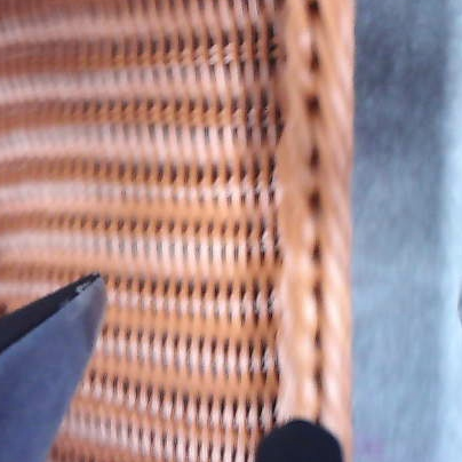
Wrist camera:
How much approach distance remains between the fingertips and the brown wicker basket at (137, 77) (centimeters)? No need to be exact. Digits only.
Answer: 7
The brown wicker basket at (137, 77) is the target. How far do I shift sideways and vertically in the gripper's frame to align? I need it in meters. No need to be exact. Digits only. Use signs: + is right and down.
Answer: -0.05, -0.04
